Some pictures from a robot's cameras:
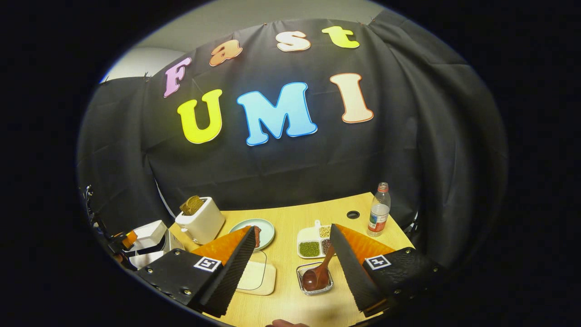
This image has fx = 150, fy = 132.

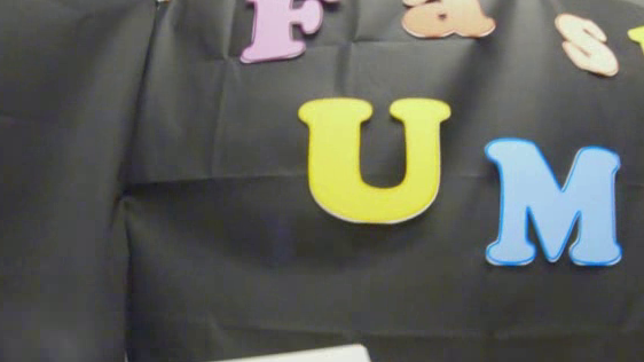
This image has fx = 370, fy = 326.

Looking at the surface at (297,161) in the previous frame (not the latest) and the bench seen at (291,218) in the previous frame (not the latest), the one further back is the surface at (297,161) in the previous frame (not the latest).
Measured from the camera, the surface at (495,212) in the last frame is 786 millimetres away.
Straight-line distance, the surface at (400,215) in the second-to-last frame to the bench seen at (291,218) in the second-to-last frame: 684 millimetres.
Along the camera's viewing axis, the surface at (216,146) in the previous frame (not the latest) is 726 millimetres out.
